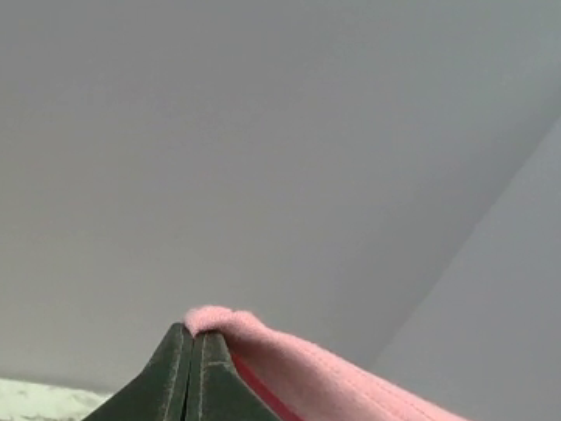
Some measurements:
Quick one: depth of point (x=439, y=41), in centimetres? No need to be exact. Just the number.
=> 89
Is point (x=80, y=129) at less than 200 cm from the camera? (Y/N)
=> Y
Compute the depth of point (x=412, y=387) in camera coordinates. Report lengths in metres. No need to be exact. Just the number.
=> 1.16
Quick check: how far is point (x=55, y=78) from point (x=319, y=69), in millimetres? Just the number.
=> 343
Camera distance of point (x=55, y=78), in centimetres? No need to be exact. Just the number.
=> 70
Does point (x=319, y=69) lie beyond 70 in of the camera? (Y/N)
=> N
